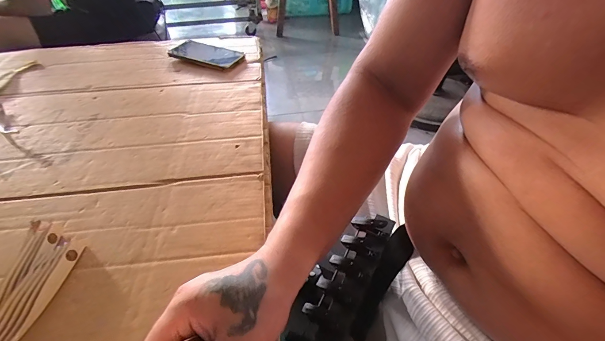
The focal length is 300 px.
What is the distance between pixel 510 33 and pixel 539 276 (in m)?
0.167

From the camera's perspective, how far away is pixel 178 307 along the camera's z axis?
0.680 ft

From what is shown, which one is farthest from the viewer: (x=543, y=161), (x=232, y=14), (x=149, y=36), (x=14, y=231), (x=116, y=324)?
(x=232, y=14)

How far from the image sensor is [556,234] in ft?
0.658

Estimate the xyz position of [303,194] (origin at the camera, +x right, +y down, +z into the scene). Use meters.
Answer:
(0.001, 0.021, 0.266)

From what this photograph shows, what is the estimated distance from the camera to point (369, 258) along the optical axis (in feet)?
1.037

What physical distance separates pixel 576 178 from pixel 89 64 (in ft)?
2.657

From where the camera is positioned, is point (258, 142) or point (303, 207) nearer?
point (303, 207)

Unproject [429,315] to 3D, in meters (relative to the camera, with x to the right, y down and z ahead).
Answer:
(0.131, 0.149, 0.307)

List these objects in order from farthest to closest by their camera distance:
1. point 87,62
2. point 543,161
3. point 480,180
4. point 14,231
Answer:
point 87,62 → point 14,231 → point 480,180 → point 543,161

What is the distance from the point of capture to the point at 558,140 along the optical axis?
20.2 cm

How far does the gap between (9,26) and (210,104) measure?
800mm

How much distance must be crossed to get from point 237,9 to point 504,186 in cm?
225.7

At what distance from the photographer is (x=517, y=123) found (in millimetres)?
227

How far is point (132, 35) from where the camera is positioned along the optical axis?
115.3cm

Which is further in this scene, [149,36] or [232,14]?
[232,14]

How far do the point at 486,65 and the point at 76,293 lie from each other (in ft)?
1.353

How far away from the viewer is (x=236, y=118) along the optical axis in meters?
0.495

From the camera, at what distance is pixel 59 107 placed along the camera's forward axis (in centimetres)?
52.6

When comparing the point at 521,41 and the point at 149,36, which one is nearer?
the point at 521,41

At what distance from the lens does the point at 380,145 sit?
0.305m

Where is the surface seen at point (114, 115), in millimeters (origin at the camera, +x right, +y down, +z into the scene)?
(-320, -94, 505)

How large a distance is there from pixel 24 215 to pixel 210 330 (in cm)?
32.0
